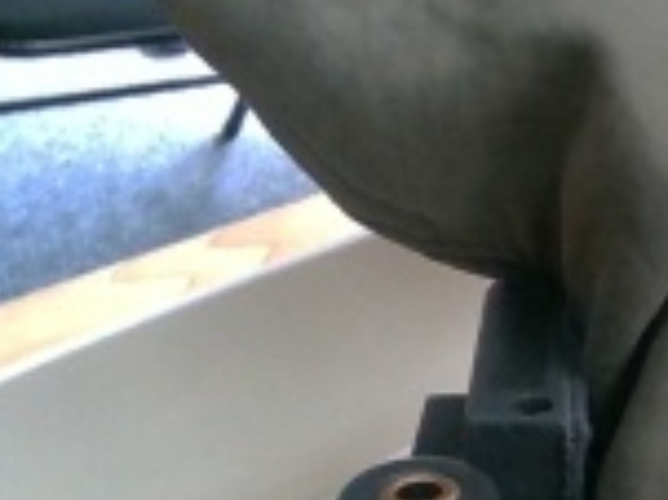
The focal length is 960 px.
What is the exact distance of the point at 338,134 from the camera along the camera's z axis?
0.094 metres

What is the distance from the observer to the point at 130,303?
0.375 metres

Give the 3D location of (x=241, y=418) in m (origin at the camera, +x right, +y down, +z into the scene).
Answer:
(-0.024, 0.046, 0.274)

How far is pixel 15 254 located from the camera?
4.153 ft

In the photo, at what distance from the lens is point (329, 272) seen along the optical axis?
266 mm

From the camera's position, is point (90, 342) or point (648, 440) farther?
point (90, 342)

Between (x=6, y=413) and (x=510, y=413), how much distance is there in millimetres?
175

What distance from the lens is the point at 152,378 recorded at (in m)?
0.248

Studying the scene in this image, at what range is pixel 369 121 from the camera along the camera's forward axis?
0.092 m

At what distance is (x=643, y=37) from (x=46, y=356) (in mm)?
176

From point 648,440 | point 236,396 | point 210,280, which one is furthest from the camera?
point 210,280

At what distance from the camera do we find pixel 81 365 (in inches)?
9.17

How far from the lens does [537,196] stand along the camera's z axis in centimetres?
8.9

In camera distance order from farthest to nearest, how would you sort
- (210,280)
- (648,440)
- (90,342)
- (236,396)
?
(210,280)
(236,396)
(90,342)
(648,440)

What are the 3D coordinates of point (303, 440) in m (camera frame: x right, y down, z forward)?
(-0.008, 0.057, 0.296)

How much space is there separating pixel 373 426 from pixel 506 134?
9.31 inches

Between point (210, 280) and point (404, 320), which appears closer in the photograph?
point (404, 320)

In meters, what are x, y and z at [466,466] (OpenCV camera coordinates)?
(0.010, 0.017, 0.075)

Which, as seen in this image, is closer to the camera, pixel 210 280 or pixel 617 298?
pixel 617 298

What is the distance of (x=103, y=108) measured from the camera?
4.938 feet

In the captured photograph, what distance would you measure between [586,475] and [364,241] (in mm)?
188
